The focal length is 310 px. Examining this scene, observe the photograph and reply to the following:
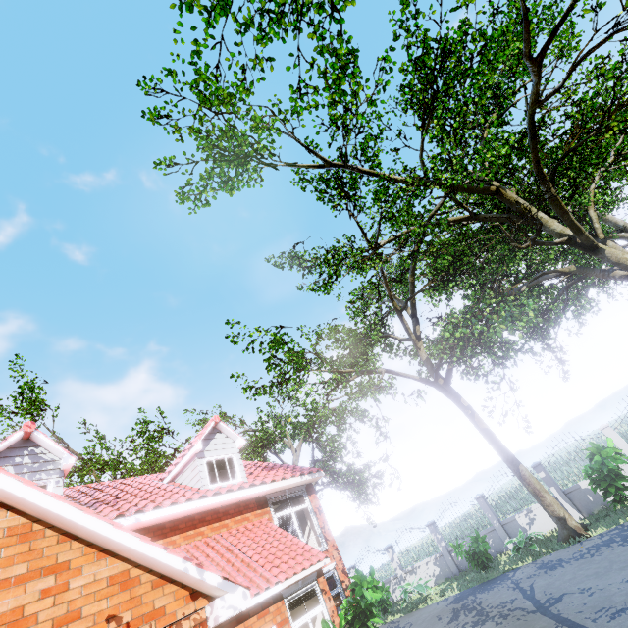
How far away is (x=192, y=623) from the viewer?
13.1ft

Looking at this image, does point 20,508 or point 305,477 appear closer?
point 20,508

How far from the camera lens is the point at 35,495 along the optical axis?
370cm

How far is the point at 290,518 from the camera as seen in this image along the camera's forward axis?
14680 millimetres

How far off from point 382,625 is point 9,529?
1882 centimetres

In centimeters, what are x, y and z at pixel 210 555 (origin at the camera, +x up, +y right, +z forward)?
(-715, -306, 928)

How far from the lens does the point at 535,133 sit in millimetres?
9367

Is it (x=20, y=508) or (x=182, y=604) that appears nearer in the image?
(x=20, y=508)

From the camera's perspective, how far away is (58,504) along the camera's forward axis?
376 cm

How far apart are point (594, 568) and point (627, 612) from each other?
330 cm

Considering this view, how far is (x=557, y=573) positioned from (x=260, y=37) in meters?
16.8

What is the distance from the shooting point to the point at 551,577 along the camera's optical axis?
9867 mm

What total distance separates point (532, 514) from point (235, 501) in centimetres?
1356

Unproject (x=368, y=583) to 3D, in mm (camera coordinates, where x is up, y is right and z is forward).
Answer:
(-9242, 1869, 10773)

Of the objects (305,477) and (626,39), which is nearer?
(626,39)

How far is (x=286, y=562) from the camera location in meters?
9.35

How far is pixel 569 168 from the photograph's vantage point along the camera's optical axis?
43.6ft

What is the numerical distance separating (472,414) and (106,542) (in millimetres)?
15344

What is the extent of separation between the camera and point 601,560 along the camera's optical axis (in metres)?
9.10

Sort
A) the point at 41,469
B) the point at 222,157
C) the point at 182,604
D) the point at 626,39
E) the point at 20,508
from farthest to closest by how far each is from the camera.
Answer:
the point at 222,157
the point at 41,469
the point at 626,39
the point at 182,604
the point at 20,508

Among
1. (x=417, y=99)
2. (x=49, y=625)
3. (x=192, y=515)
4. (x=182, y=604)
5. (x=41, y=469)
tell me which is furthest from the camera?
(x=417, y=99)

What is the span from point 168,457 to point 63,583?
1873 centimetres

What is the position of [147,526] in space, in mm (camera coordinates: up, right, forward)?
(-6417, -5024, 9484)
